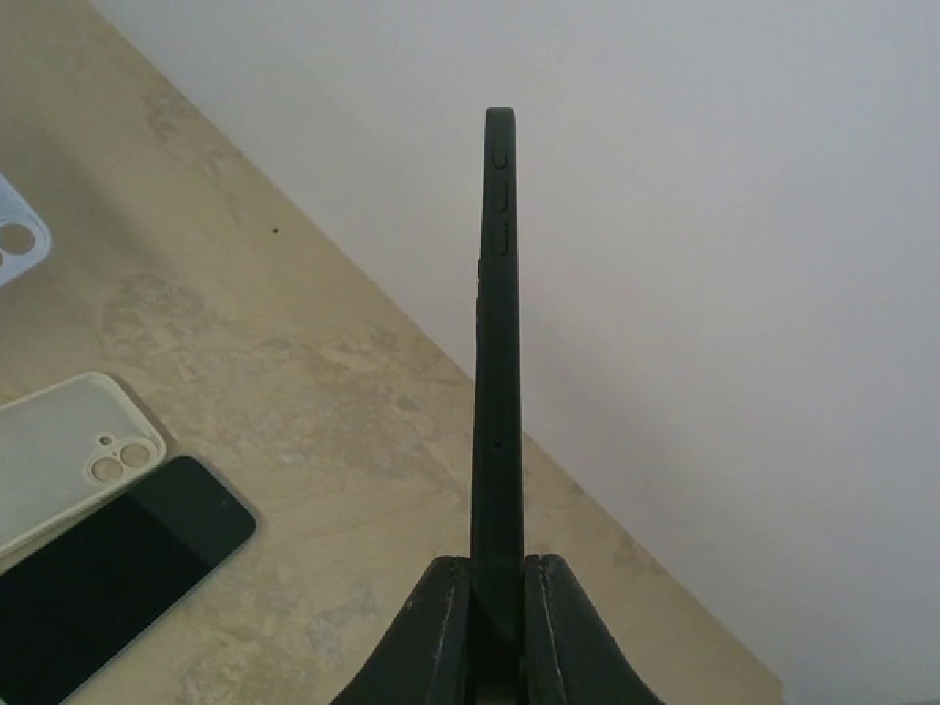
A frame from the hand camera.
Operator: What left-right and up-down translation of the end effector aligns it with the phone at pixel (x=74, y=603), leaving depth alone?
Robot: Left 8.8 in, down 6.9 in.
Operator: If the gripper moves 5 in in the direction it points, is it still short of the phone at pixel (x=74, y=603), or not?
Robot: Yep.
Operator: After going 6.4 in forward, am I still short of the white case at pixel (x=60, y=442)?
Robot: Yep.
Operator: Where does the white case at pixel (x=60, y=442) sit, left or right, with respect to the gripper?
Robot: Left.
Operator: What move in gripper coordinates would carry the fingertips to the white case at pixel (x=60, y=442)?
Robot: Left 10.2 in, down 4.8 in, forward 9.1 in.
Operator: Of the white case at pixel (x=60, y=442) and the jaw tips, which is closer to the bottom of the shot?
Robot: The jaw tips.
